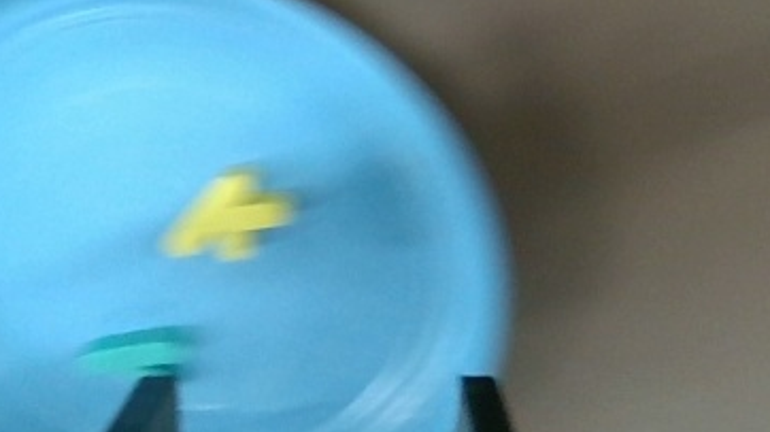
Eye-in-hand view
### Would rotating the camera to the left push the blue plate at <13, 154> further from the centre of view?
no

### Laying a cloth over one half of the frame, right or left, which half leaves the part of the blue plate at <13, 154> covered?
left

